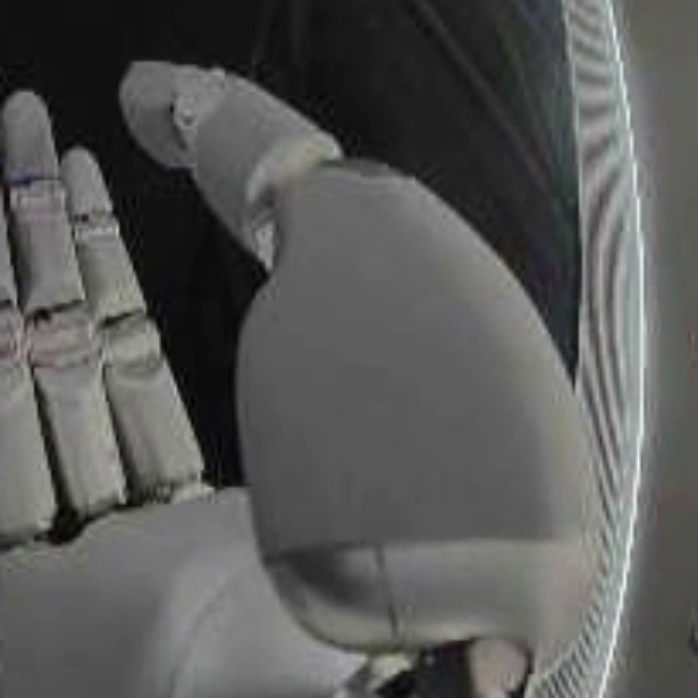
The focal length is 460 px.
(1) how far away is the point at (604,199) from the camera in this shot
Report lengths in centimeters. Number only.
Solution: 168.7
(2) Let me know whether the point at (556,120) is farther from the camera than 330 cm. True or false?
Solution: False
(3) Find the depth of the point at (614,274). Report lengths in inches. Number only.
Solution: 65.4
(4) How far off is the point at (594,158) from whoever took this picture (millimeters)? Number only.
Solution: 1704
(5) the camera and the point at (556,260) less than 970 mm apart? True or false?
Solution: False
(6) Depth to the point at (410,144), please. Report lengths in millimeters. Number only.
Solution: 935
